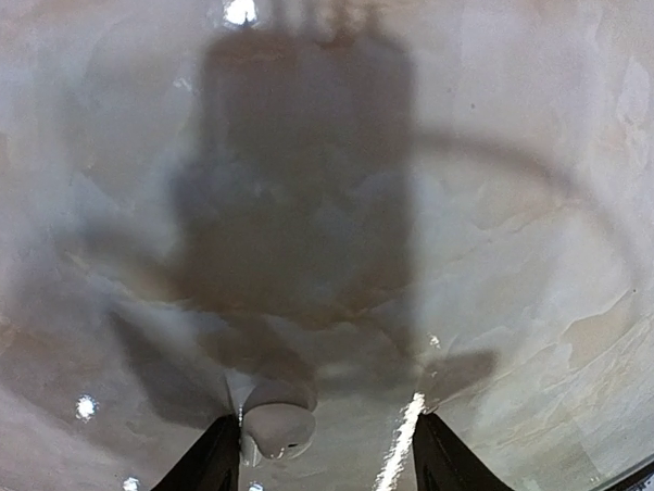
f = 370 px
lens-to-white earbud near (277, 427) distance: 8.4 cm
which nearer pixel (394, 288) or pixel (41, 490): pixel (394, 288)
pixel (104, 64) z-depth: 5.0 cm
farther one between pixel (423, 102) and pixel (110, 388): pixel (110, 388)
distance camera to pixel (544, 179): 7.2 cm
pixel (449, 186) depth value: 7.0 cm
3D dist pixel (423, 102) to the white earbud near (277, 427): 8.0 cm
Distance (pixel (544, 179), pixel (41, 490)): 22.1 cm
